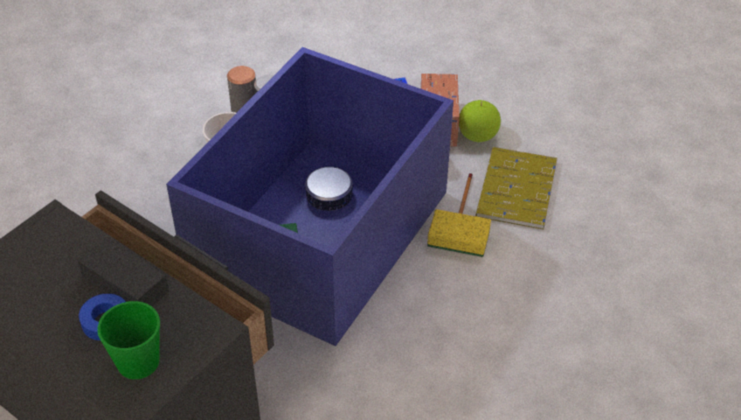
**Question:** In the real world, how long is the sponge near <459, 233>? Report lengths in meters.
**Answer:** 0.10 m

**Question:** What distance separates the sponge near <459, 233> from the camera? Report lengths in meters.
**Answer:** 1.80 m

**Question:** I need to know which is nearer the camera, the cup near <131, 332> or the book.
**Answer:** The cup

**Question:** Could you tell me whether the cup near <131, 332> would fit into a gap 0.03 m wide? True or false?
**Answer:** False

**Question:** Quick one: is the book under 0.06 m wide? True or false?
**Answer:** False

